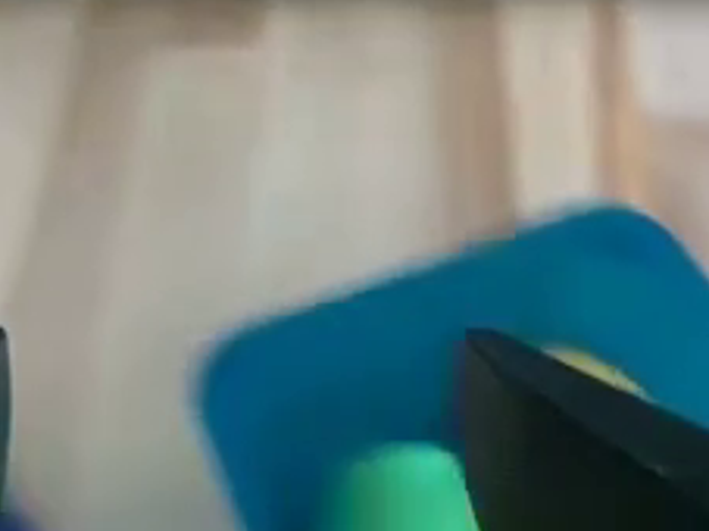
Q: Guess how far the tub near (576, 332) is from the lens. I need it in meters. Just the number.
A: 0.310
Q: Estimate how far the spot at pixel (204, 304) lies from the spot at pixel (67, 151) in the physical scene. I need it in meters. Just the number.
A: 0.087
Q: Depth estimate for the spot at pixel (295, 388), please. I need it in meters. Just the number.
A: 0.279
